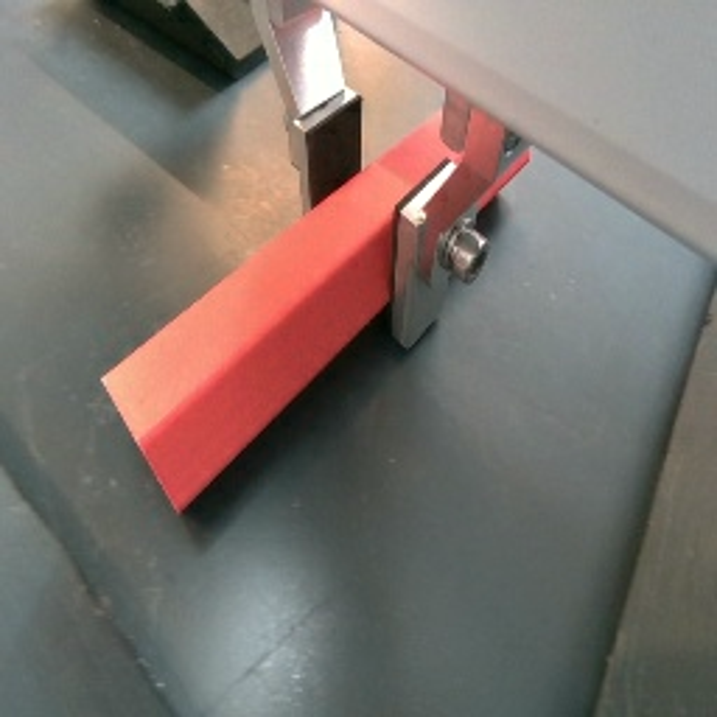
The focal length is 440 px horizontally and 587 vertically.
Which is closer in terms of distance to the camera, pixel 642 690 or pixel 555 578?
pixel 642 690

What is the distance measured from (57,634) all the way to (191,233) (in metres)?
0.106

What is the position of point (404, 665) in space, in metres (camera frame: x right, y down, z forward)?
(0.013, 0.054, 0.101)

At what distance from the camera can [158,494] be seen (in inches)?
4.64

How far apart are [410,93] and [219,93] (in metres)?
0.090

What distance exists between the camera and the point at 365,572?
11.0cm

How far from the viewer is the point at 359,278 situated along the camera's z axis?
0.435ft

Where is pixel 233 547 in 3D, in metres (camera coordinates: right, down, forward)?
(-0.030, 0.037, 0.112)

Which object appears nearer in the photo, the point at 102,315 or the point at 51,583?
the point at 51,583

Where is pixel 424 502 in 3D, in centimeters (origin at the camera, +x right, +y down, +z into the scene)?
(2.0, 3.0, 11.9)

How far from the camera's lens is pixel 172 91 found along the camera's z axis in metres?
0.204

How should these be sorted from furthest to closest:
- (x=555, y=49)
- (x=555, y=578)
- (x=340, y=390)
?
1. (x=340, y=390)
2. (x=555, y=578)
3. (x=555, y=49)

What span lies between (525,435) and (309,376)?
6.5 centimetres

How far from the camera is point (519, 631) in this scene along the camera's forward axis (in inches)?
4.14

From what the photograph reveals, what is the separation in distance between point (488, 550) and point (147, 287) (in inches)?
4.95

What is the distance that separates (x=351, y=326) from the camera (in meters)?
0.137

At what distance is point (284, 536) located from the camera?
11.4 centimetres

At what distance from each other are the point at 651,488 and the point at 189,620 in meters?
0.127

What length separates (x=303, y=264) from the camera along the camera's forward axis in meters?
0.125

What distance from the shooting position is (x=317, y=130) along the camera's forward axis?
0.454 ft

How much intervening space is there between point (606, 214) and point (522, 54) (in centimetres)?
13.4

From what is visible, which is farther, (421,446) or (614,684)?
(421,446)

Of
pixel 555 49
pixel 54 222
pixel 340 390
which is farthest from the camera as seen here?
pixel 54 222
